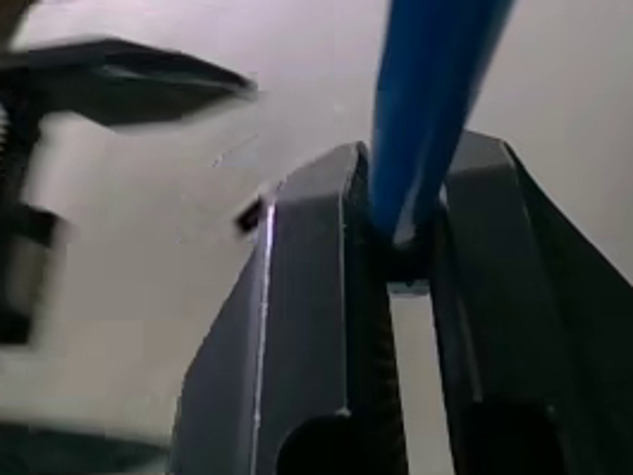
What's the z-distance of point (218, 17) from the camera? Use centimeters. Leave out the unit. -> 46
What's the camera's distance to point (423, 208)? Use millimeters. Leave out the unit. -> 74
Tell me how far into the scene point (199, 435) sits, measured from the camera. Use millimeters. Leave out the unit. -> 68
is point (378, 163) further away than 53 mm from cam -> Yes.
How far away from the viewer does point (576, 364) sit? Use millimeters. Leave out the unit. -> 66
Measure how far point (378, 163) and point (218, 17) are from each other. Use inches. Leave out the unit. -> 16
